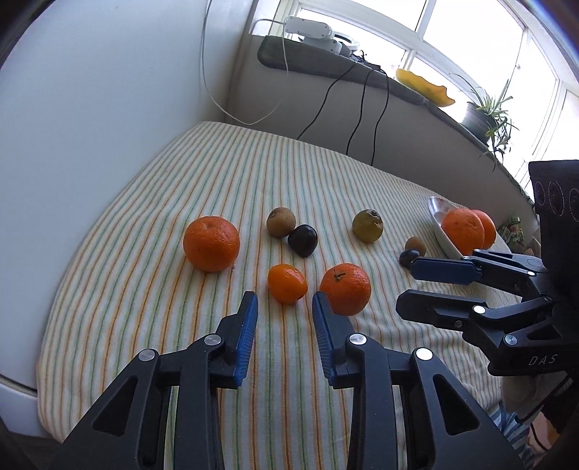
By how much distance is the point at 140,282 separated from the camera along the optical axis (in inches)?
4.98

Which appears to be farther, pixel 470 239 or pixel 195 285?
pixel 470 239

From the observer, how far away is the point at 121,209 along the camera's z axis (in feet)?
0.535

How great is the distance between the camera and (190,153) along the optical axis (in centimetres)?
25.1

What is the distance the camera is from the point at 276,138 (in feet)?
1.140

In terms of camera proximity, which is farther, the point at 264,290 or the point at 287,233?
the point at 287,233

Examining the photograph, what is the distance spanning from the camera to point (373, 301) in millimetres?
172

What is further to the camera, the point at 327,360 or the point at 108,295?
the point at 108,295

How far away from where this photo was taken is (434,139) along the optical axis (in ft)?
1.563

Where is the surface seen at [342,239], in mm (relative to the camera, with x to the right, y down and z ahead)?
(57, -1, 217)

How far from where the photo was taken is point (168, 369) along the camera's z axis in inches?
2.46

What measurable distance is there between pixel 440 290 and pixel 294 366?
188 millimetres

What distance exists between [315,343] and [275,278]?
0.167 feet

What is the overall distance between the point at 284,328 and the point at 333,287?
0.136 feet

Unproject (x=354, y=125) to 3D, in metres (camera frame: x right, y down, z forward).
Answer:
(0.168, -0.280, 0.469)

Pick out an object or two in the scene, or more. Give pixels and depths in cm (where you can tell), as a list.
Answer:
- power strip [308,28]
- striped cloth [224,173]: 23.9 cm
- potted plant [485,115]
- yellow dish [423,84]: 39.3 cm
- windowsill [325,68]: 38.6 cm

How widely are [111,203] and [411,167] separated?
2.247 ft

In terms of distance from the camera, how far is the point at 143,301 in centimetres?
11.9
